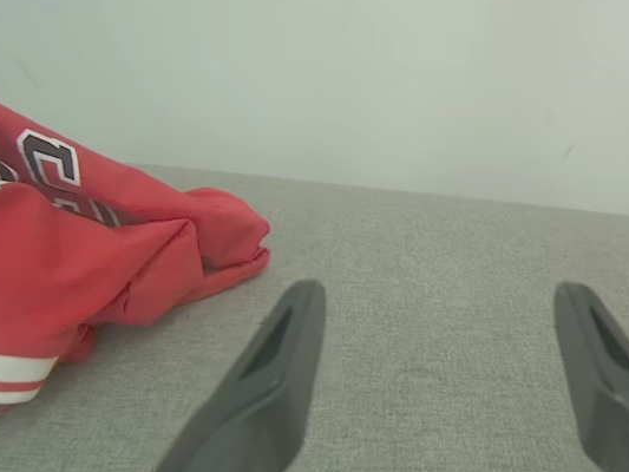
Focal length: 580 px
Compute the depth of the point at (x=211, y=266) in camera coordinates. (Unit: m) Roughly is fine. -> ~0.32 m.
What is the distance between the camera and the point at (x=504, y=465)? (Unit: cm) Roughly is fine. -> ~22 cm.
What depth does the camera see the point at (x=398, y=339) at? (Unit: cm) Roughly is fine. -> ~29 cm.
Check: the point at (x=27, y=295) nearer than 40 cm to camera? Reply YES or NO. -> YES.
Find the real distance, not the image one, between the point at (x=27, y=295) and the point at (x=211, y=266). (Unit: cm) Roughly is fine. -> ~10 cm.
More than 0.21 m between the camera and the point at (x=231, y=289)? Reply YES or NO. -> YES.
